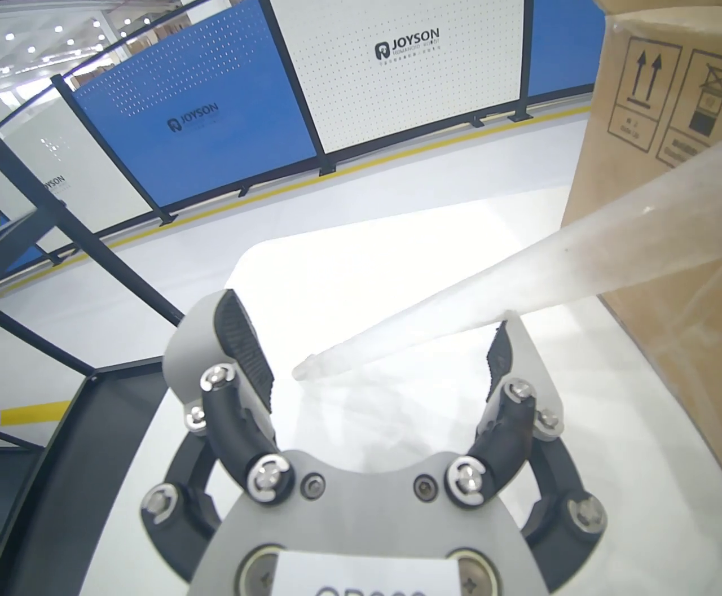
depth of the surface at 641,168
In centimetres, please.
11.4 centimetres.
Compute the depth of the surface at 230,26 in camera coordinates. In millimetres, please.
I'd say 1447 millimetres.
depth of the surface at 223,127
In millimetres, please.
Close to 1828 millimetres.
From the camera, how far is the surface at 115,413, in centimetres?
Around 50.8 centimetres.
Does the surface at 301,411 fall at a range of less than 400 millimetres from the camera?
Yes
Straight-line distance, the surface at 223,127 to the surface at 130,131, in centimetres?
Approximately 65.1 centimetres.
